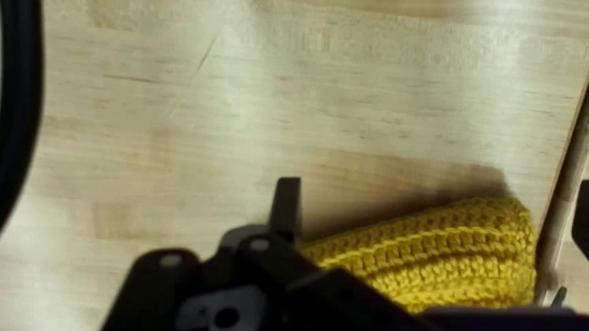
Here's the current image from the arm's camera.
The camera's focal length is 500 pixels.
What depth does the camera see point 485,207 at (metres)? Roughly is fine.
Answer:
0.27
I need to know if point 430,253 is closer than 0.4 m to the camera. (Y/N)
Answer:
Y.
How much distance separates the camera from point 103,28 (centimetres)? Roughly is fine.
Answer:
28
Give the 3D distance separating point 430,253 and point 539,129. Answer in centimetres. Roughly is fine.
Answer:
10
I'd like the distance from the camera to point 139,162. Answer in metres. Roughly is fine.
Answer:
0.30
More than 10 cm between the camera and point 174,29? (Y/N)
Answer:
Y.
